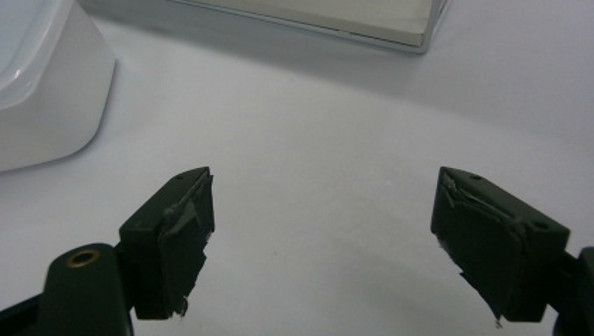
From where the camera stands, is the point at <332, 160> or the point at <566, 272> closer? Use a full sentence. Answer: In the comparison between the point at <332, 160> and the point at <566, 272>, the closer to the camera is the point at <566, 272>.
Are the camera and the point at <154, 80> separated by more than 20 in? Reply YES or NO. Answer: NO
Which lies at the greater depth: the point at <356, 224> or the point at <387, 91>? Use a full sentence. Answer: Comparing the point at <356, 224> with the point at <387, 91>, the object at greater depth is the point at <387, 91>.
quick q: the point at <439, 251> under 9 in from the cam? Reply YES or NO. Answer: YES
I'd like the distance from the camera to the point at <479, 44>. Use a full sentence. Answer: The estimated depth of the point at <479, 44> from the camera is 8 in.
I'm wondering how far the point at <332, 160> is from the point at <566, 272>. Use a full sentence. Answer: The 3D distance between the point at <566, 272> and the point at <332, 160> comes to 5 in.
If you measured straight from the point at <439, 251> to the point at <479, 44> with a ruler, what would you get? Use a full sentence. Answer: The 3D distance between the point at <439, 251> and the point at <479, 44> comes to 6 in.
